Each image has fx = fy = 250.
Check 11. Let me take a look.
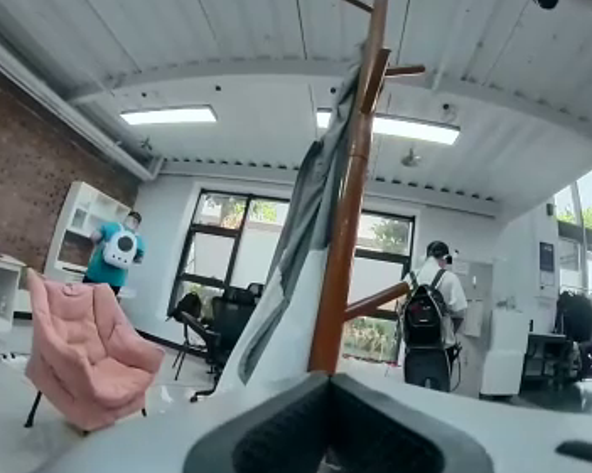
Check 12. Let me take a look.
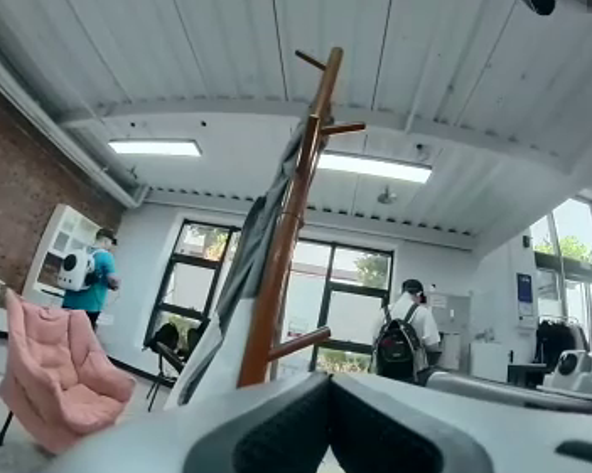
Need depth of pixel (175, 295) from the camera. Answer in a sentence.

That's 3.90 m.

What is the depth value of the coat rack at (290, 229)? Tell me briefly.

0.38 m.

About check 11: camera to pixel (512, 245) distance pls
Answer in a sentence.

I'd estimate 3.02 m.

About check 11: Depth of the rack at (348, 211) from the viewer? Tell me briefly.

Depth: 0.30 m.

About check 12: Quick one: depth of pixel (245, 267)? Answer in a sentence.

I'd estimate 0.40 m.

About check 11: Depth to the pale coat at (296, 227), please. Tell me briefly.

About 0.35 m.

